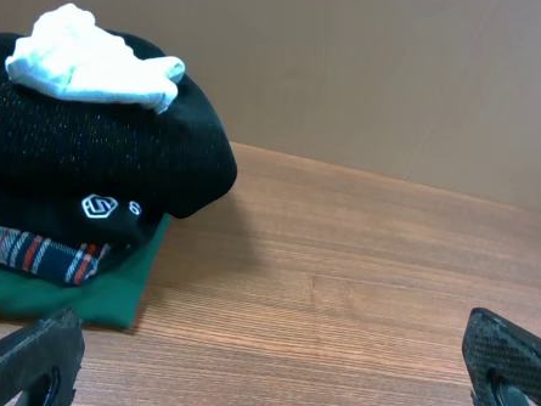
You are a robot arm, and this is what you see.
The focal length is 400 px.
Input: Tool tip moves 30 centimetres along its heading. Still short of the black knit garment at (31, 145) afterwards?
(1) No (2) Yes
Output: 1
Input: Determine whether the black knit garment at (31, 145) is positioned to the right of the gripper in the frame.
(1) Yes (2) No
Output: 2
